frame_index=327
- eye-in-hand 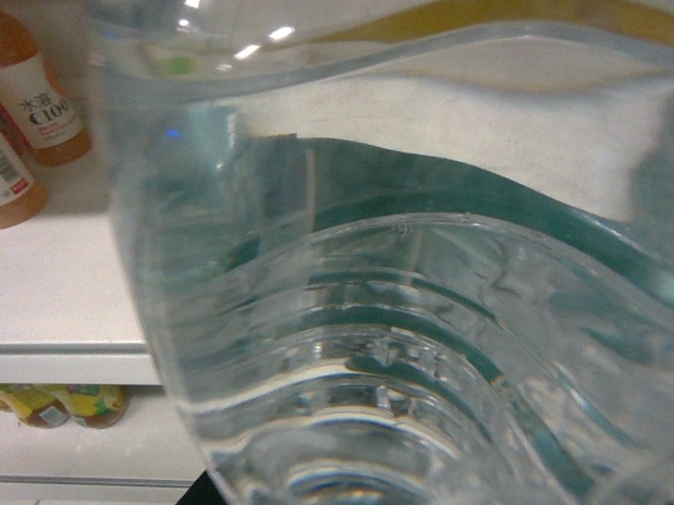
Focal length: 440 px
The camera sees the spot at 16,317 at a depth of 32.8 centimetres.
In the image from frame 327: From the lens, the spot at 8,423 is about 57.6 centimetres away.
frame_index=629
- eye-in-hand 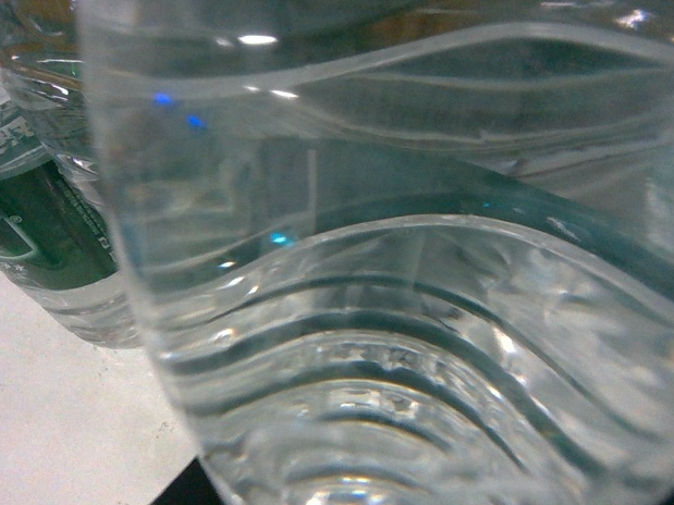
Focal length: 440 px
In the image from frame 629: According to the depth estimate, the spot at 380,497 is 9.6 centimetres from the camera.
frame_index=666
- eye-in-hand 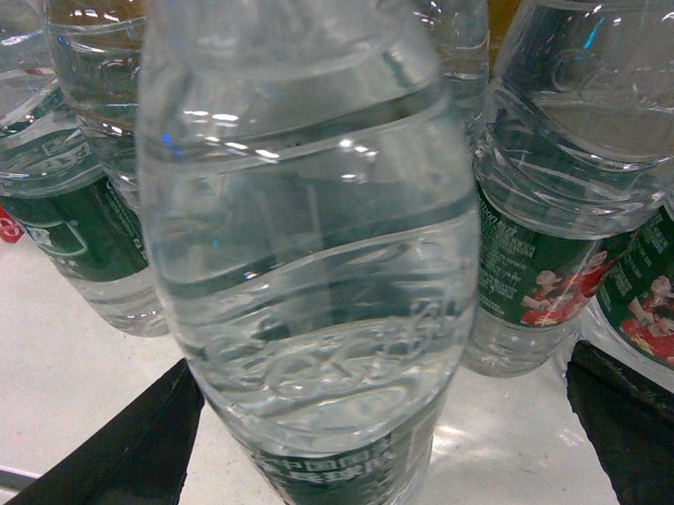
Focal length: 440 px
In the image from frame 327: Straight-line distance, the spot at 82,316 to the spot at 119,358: 5.2 centimetres.
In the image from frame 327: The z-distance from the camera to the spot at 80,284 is 34.4 centimetres.
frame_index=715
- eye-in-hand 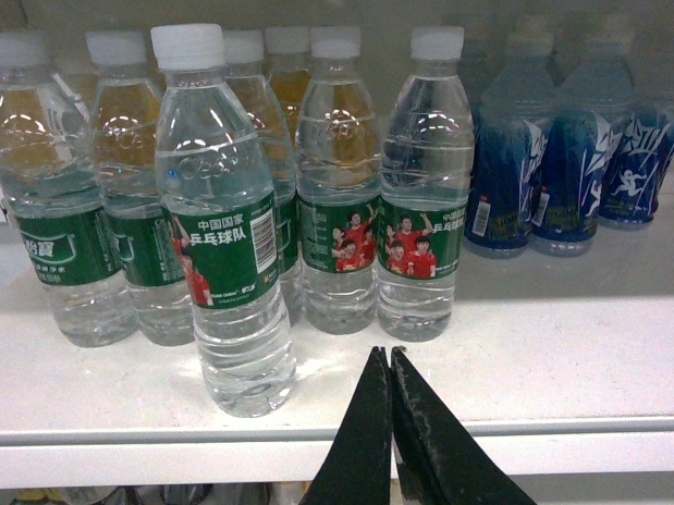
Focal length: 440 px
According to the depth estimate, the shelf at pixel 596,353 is 33.1 centimetres from the camera.
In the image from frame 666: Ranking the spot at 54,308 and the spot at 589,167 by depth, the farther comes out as the spot at 54,308.
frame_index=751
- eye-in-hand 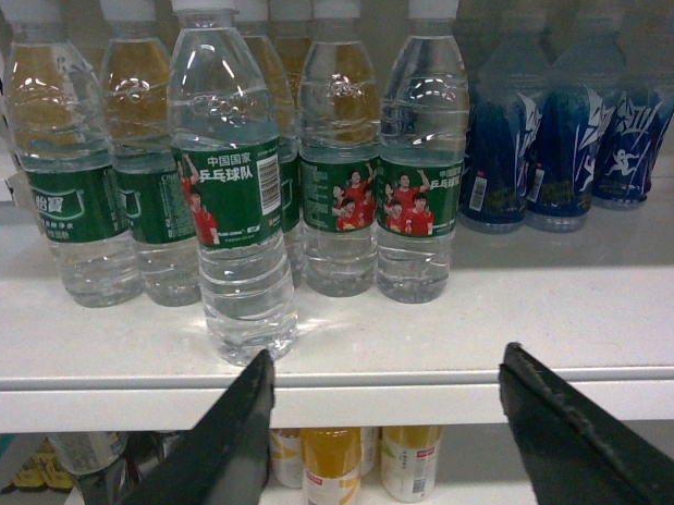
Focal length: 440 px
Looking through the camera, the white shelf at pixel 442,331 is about 32.4 centimetres away.
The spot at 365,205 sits 33.1 centimetres from the camera.
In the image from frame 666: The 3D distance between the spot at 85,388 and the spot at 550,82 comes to 26.2 centimetres.
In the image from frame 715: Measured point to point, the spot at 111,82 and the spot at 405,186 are 19.4 centimetres apart.
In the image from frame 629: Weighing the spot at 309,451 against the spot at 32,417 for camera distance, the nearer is the spot at 309,451.
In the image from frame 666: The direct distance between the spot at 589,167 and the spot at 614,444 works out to 7.1 centimetres.
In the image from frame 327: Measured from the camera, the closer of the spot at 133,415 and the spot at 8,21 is the spot at 8,21.
